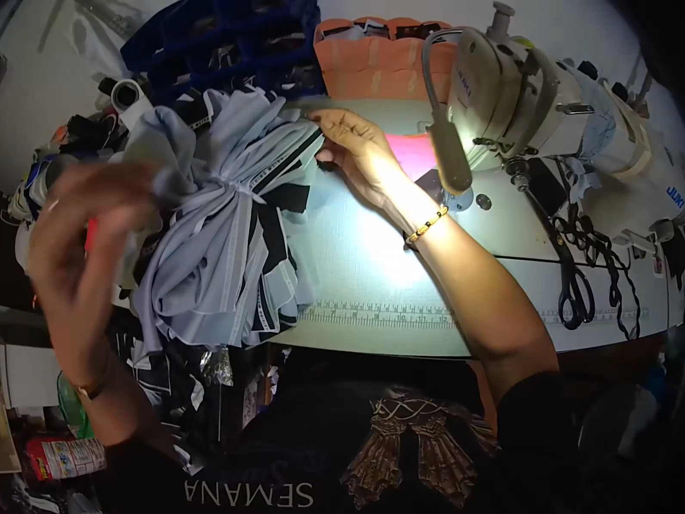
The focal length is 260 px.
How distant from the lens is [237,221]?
0.669 ft

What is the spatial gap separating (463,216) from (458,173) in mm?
190

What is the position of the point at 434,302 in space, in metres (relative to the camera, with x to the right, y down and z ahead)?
(0.109, 0.051, 0.292)

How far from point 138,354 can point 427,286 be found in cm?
68.7

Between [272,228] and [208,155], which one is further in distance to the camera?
[272,228]

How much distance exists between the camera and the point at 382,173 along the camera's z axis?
0.26 metres

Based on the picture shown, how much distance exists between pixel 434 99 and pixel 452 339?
0.815ft

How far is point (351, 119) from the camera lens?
26.8 centimetres

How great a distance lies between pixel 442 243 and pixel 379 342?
0.13 metres

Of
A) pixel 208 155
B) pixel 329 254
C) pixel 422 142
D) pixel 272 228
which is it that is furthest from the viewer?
pixel 422 142

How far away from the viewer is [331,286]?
0.31 metres

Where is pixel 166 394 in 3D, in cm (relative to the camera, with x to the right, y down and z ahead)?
(-47.7, 38.3, 52.9)

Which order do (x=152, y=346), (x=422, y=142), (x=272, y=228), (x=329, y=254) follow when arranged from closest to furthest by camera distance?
(x=152, y=346), (x=272, y=228), (x=329, y=254), (x=422, y=142)

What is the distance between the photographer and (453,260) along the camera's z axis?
0.25 metres

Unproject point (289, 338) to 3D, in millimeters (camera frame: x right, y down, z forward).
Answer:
(-61, 96, 296)

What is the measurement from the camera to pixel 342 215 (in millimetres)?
331

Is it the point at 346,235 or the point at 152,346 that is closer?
the point at 152,346

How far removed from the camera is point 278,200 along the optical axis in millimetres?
243

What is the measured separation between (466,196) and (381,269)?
0.16 m

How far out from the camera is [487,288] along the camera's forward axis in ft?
0.76

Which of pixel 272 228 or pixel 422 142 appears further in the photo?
pixel 422 142

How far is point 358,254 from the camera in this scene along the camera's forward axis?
12.49 inches

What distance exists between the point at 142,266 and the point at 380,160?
243 mm
